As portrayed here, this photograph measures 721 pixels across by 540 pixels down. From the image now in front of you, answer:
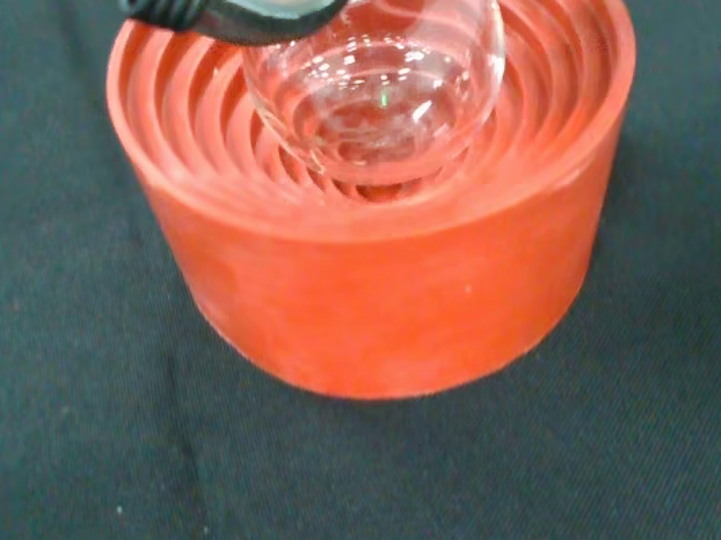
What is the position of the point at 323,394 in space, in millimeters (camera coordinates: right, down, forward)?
(-7, 24, 163)

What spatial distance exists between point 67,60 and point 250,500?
0.144 metres

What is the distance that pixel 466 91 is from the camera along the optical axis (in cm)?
14.1

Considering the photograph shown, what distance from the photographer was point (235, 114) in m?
0.163

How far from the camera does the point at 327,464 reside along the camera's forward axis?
154 mm

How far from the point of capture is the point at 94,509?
0.503ft

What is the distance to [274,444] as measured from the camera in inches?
6.21

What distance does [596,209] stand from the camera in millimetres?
154

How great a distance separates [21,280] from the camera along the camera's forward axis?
7.36 inches

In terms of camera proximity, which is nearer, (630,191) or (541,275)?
(541,275)

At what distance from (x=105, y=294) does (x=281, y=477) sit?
2.37 inches

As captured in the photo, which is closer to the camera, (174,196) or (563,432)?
(174,196)

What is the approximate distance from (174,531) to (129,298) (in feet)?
0.178

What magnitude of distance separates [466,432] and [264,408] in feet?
0.129

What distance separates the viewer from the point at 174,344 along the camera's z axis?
6.82 inches

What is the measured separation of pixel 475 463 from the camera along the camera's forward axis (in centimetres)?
15.2

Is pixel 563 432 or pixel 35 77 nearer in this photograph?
pixel 563 432

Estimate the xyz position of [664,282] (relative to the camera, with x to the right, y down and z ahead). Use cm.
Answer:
(6.3, 0.3, 17.2)

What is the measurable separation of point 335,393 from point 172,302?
0.044 m

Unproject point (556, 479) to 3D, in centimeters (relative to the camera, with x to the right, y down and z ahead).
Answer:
(3.5, 3.8, 14.9)

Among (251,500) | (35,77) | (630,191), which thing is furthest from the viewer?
(35,77)

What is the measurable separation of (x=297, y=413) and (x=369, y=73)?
0.066 m

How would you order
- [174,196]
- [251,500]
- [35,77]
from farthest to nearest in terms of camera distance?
[35,77], [251,500], [174,196]
